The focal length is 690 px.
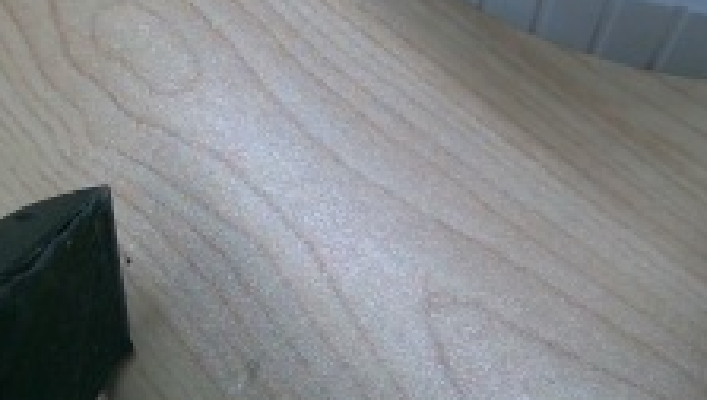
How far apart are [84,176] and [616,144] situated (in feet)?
0.274

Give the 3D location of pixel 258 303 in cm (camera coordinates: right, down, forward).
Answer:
(-1.3, 1.4, 9.9)

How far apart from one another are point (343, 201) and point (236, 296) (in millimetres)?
21

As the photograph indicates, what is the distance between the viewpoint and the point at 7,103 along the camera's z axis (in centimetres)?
11.6

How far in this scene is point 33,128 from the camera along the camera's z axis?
0.114 m

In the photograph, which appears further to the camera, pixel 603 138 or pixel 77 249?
pixel 603 138

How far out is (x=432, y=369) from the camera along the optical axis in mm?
94

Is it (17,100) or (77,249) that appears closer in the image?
(77,249)

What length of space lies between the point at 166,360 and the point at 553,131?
67mm

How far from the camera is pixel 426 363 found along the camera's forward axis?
3.71 inches

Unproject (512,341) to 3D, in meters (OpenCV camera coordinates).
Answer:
(0.022, 0.019, 0.095)

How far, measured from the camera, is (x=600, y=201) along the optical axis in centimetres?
10.2

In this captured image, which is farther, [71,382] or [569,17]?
[569,17]

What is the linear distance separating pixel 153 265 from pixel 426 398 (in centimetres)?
4.3

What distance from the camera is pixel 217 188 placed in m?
0.107

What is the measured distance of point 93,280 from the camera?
0.078 metres

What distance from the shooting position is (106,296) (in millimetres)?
81

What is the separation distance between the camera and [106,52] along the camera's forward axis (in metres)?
0.119

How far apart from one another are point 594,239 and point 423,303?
0.089 ft

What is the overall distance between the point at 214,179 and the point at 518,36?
56 millimetres

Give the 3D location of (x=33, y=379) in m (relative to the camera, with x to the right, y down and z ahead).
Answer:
(-0.031, 0.017, 0.069)
